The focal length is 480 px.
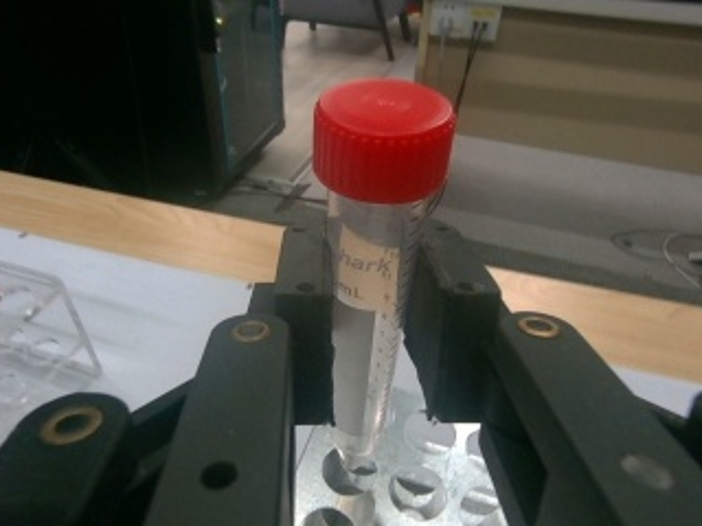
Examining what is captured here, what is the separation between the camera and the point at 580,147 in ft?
4.37

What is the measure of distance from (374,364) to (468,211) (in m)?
1.66

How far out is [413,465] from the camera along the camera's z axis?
0.16 meters

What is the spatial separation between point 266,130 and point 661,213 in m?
1.50

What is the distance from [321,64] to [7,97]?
2.08 metres

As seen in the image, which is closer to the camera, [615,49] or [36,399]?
[36,399]

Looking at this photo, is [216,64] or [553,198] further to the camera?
[553,198]

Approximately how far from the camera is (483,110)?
1.34m

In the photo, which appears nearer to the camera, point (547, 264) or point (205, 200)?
point (547, 264)

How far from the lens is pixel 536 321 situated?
0.08m

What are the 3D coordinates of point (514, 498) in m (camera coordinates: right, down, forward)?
(0.024, 0.035, 0.071)

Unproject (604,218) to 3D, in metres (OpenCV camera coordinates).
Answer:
(0.897, -0.159, 1.719)

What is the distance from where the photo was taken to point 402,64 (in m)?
3.10

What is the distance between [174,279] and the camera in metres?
0.34

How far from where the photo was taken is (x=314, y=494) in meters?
0.15

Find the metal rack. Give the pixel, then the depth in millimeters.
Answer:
[395,483], 155 millimeters

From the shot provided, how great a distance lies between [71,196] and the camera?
1.491 ft

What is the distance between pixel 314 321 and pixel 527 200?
1851mm
